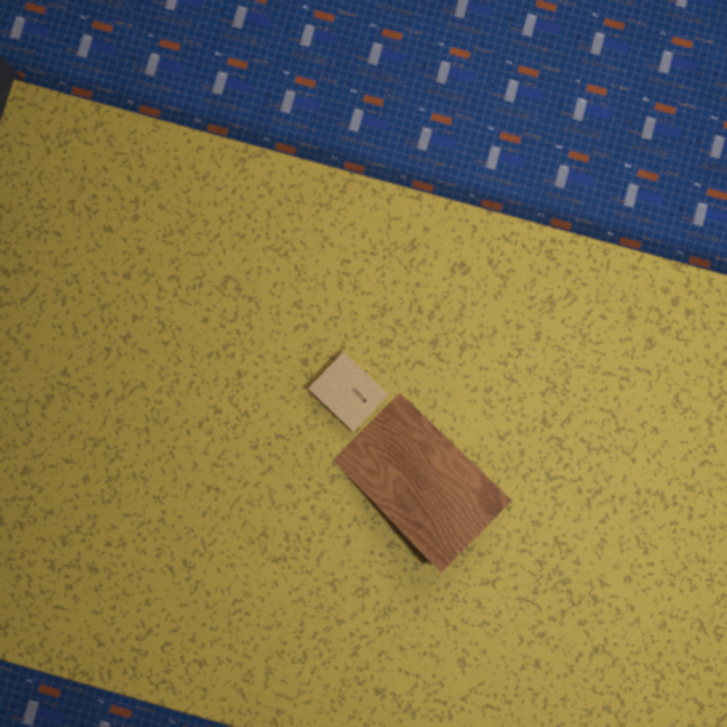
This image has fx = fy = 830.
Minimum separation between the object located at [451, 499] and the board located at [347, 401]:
6 mm
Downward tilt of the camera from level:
86 deg
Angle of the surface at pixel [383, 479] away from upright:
71 deg
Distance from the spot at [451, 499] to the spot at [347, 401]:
168 mm
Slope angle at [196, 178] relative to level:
0 deg
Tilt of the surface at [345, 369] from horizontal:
0 deg
